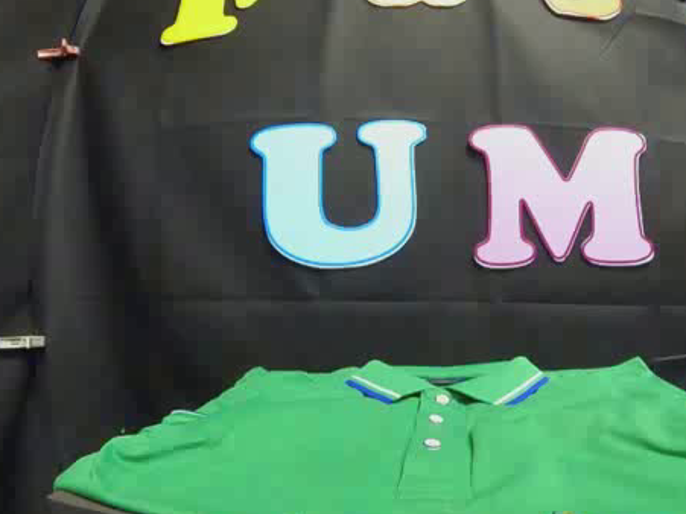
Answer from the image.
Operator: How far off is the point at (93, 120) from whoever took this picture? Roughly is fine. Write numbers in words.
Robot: Thirty-eight inches
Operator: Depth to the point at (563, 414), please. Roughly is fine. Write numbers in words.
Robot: Eleven inches
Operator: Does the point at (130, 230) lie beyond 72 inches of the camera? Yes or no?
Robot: No
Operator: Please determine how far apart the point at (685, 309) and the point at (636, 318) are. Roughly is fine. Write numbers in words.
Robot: Five inches
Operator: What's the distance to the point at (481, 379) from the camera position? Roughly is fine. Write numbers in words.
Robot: Fourteen inches
